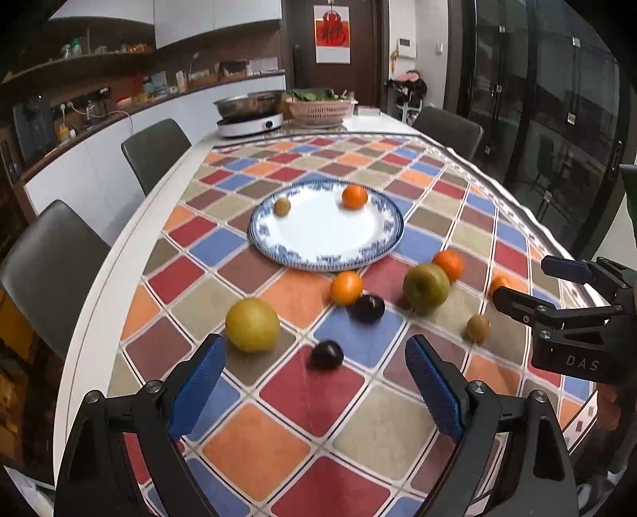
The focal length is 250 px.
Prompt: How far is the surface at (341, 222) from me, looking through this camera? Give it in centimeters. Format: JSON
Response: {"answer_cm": 35.0}

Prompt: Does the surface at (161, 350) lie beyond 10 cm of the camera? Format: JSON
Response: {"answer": true}

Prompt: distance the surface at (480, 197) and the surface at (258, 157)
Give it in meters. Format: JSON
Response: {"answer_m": 0.542}

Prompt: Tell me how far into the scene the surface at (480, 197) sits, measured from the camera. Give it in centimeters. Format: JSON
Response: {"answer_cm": 42.4}

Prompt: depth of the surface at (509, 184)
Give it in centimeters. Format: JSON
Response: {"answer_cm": 115.4}

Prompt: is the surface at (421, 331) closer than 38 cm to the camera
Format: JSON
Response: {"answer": true}

